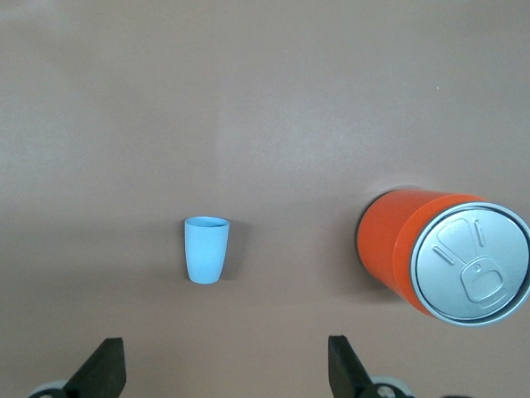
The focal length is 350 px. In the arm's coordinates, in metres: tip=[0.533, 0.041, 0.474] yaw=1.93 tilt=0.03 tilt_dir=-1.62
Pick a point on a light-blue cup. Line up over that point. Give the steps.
Light-blue cup: at (205, 232)
Going straight down, the gripper lands at: (248, 222)
Gap right in the picture ≈ -0.072 m
Gap up in the picture ≈ -0.008 m
Picture right, in the arm's axes = (cos(yaw), sin(yaw)) = (cos(1.93), sin(1.93)) = (-0.352, 0.936)
Picture up, in the arm's axes = (-sin(yaw), cos(yaw)) = (-0.936, -0.352)
Move = gap right × picture right + gap up × picture up = -0.072 × (-0.352, 0.936) + (-0.008) × (-0.936, -0.352) = (0.033, -0.065) m
Goal = tip + move = (0.533, 0.041) + (0.033, -0.065) = (0.566, -0.024) m
Length of the move = √(0.033² + (-0.065)²) = 0.073 m
Lined up before the move (within 0.02 m)? 0.073 ≥ 0.02, so no
